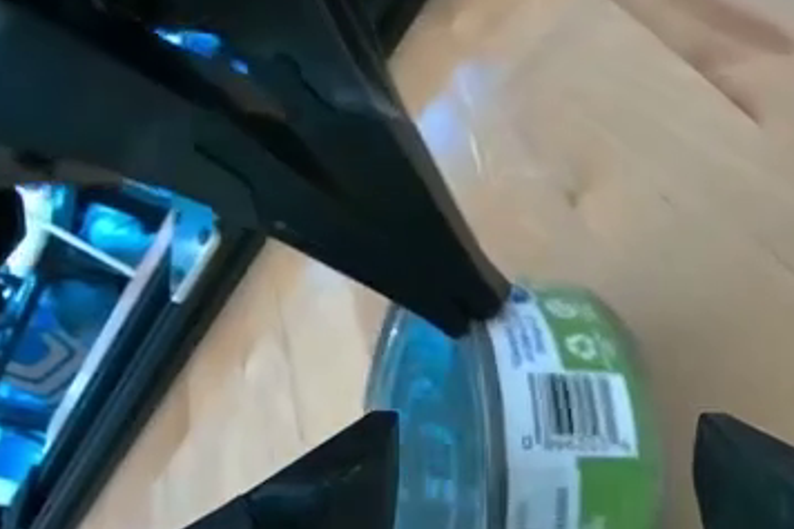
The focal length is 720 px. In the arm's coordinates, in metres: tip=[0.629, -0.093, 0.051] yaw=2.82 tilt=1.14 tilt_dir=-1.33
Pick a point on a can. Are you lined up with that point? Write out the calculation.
Can: at (525, 512)
Where the gripper would land if it went straight down: (557, 445)
Offset right in the picture ≈ -0.005 m
Offset up in the picture ≈ -0.010 m
Picture right, in the arm's axes = (cos(yaw), sin(yaw)) = (cos(2.82), sin(2.82)) = (-0.949, 0.316)
Picture up, in the arm's axes = (-sin(yaw), cos(yaw)) = (-0.316, -0.949)
Move = offset right × picture right + offset up × picture up = -0.005 × (-0.949, 0.316) + (-0.010) × (-0.316, -0.949) = (0.008, 0.008) m
Goal = tip + move = (0.629, -0.093) + (0.008, 0.008) = (0.637, -0.085) m
Length of the move = √(0.008² + 0.008²) = 0.011 m
Lined up (within 0.02 m)? 0.011 < 0.02, so yes
